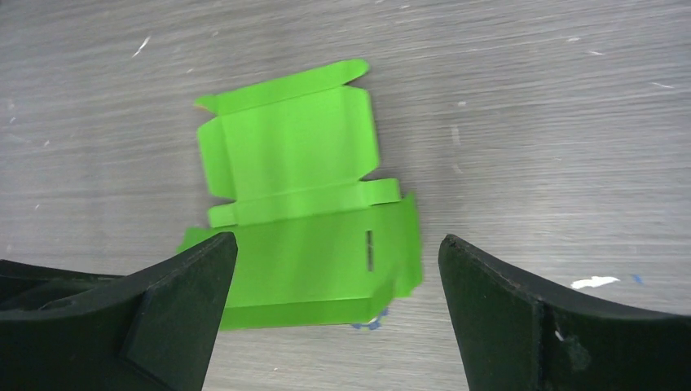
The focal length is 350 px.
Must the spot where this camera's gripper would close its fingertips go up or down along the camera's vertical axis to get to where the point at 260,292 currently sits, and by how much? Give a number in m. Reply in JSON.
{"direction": "down", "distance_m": 0.057}

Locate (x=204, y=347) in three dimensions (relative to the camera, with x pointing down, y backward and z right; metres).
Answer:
(0.050, -0.118, -0.046)

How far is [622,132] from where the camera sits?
9.78 inches

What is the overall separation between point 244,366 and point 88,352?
30.9 cm

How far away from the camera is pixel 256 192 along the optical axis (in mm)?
322

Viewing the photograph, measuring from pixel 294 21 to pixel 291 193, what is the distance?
0.490ft

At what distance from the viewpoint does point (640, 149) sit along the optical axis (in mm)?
246

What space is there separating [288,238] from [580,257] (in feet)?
0.755

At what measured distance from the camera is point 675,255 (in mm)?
245

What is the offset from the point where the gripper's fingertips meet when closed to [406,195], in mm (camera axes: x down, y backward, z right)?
(-21, -141, 56)

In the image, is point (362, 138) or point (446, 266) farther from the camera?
point (362, 138)

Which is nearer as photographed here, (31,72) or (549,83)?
(549,83)

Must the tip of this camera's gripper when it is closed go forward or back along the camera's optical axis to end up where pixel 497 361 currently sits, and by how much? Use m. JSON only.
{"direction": "back", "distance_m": 0.055}

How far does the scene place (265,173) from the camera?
0.318 meters

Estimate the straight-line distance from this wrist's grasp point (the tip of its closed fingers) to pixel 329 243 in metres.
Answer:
0.147

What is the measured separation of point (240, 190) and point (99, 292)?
24.2cm

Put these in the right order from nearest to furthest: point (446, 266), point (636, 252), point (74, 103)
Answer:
point (446, 266)
point (636, 252)
point (74, 103)

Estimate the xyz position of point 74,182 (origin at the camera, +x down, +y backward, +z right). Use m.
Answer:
(-0.019, -0.377, -0.288)

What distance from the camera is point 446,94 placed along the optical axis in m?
0.277

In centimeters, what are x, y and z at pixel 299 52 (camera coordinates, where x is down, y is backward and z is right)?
(-12.8, -30.5, -3.6)

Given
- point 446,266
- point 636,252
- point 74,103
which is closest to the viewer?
point 446,266

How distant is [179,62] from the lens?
1.099 feet

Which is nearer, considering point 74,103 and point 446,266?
point 446,266

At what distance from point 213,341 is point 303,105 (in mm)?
223

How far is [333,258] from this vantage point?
0.937 feet

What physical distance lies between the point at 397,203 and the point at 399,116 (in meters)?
0.071

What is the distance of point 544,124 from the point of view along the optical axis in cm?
26.1
